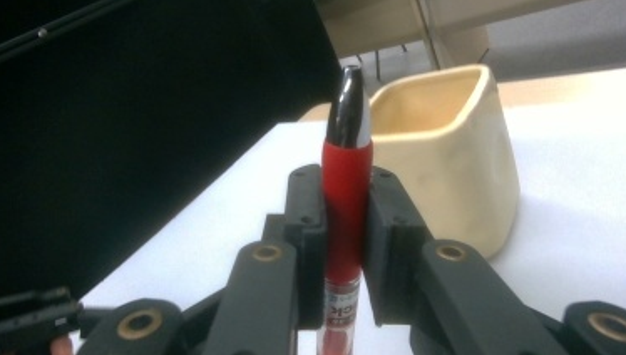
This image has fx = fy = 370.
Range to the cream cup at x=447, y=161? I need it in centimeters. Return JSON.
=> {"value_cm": 20.3}
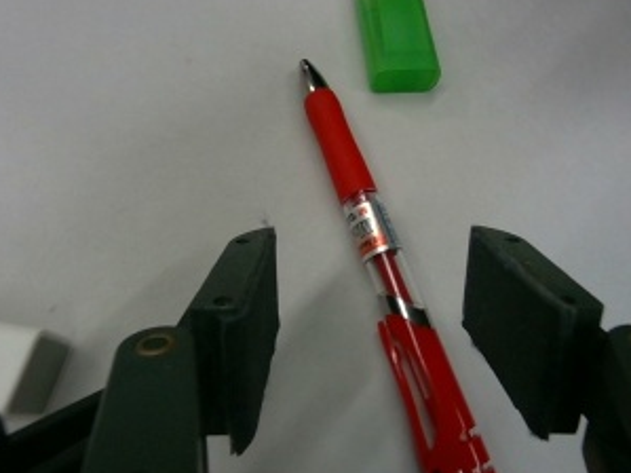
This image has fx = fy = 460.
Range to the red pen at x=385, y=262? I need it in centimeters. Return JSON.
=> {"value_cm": 12.7}
